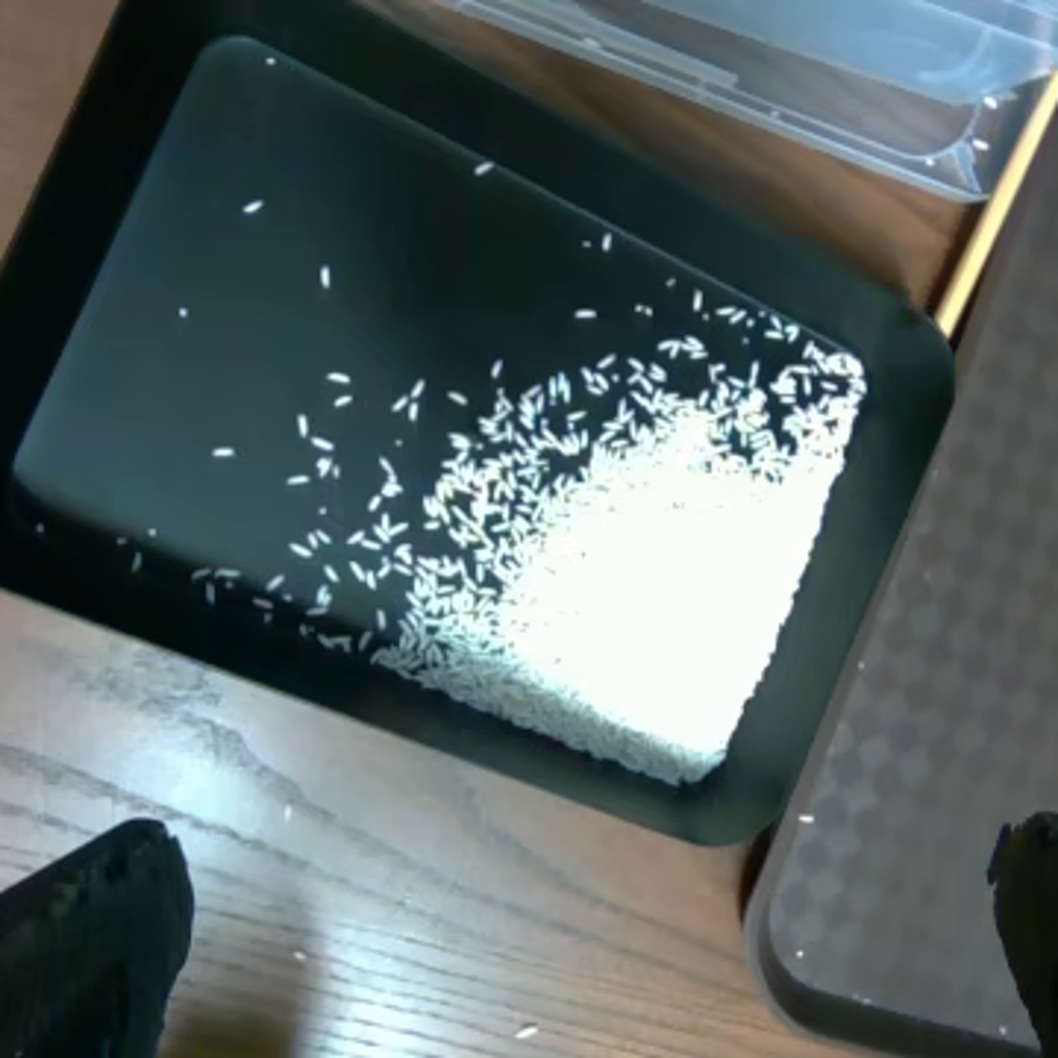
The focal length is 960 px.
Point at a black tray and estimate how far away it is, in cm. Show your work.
Position in the image: (39, 471)
Endpoints: (18, 230), (871, 589)
Apparent size = sqrt((871 - 18)^2 + (589 - 230)^2) = 925 px
True size: about 30.1 cm
Depth = focal length * true size / apparent size = 960 * 30.1 / 925 = 31.2 cm
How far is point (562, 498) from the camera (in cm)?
32.7
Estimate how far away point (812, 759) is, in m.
0.35
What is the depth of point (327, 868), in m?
0.32
